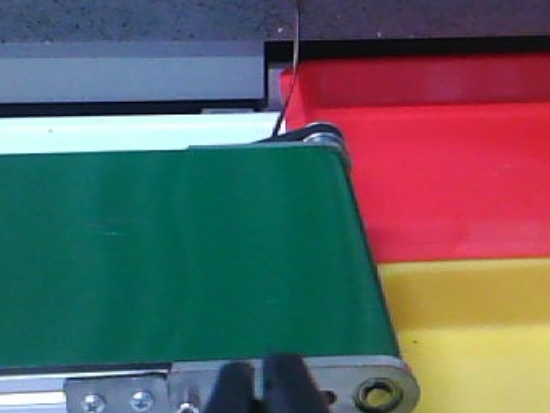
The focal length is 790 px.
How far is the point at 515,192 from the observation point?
0.49 m

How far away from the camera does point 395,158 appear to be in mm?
523

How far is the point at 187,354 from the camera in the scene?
0.26m

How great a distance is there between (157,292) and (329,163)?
0.12m

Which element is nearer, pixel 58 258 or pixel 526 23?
pixel 58 258

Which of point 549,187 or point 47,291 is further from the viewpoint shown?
point 549,187

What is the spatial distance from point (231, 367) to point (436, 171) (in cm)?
41.7

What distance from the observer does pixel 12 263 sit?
12.04 inches

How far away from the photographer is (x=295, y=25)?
0.54 meters

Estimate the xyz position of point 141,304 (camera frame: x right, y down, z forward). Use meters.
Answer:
(-0.048, 0.035, 0.284)

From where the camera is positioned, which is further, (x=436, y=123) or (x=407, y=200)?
(x=436, y=123)

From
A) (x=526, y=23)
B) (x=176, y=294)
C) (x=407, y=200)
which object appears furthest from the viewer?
(x=526, y=23)

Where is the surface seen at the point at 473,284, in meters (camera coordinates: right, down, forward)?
(0.092, 0.036, 0.371)

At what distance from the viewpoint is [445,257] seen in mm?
373

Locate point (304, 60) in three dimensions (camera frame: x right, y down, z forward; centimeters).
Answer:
(2.1, -10.5, 57.4)

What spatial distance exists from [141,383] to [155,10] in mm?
342

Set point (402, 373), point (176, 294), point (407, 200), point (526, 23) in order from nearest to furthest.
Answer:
point (402, 373) → point (176, 294) → point (407, 200) → point (526, 23)

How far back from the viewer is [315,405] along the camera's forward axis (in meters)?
0.10

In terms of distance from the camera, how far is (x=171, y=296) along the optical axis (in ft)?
0.95

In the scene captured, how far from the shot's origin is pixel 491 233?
0.45m

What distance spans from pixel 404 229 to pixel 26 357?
24.7 cm

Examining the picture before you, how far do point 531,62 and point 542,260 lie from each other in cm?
24.9

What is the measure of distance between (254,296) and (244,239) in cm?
3.7
